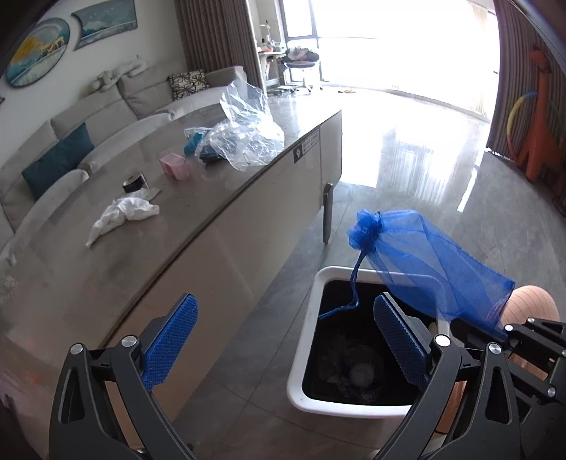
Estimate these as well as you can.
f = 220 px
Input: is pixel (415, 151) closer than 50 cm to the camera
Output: No.
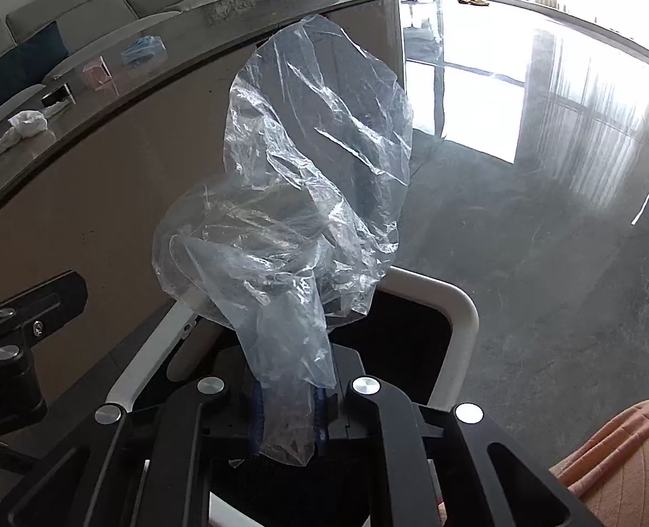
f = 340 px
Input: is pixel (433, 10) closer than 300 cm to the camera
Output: Yes.
